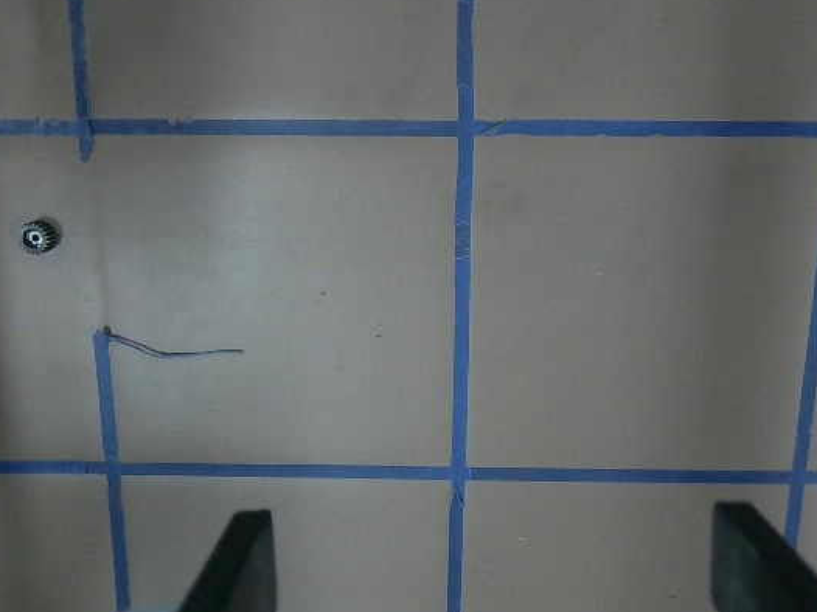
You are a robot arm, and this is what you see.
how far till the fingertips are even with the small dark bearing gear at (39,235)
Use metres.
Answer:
0.320
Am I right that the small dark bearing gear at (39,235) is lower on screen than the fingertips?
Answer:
No.
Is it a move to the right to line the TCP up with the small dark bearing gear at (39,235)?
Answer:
No.
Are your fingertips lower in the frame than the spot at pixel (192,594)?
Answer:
No.
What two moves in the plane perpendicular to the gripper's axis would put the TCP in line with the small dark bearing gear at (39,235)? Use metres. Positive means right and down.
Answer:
[-0.274, -0.047]
